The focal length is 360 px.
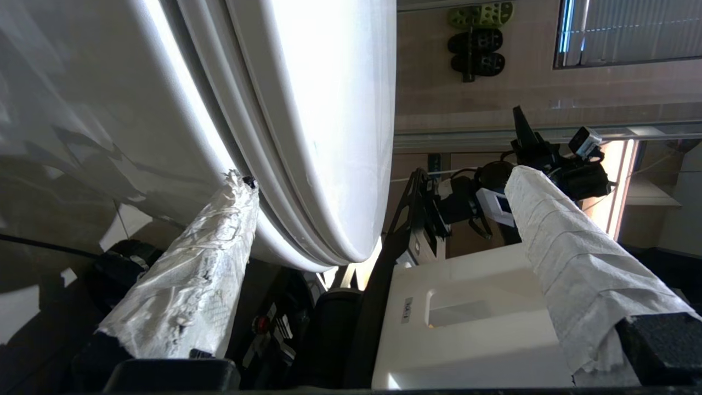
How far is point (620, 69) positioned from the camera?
4.882 feet

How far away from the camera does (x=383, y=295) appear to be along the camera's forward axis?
0.447 meters

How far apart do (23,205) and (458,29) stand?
1611mm

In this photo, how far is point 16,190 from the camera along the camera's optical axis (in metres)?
0.421

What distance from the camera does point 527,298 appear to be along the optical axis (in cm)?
38.0

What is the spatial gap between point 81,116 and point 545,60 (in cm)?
177.3

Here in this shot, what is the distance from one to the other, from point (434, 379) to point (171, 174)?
1.010 feet

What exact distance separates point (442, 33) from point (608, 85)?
75.1cm

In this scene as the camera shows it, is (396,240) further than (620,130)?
No

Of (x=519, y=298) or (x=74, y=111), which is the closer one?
(x=74, y=111)

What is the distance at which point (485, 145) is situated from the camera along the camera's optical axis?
4.018 feet

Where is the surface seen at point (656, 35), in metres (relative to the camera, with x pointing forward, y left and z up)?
(1.431, -1.237, 0.687)

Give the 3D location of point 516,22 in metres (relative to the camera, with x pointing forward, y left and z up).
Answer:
(1.493, -0.695, 0.770)

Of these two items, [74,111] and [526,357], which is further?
[526,357]

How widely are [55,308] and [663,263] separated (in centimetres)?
72.6

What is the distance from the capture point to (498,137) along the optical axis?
3.938ft

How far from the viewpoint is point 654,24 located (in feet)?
4.659

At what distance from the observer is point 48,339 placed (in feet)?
1.503

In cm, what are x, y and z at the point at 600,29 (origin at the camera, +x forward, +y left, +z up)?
(146.1, -103.1, 72.7)

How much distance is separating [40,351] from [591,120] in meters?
1.426

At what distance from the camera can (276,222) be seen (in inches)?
7.77

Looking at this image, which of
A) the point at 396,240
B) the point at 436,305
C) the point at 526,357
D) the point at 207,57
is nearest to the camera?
the point at 207,57

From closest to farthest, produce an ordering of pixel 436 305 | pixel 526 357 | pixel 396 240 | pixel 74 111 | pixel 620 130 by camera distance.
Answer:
pixel 74 111, pixel 526 357, pixel 436 305, pixel 396 240, pixel 620 130
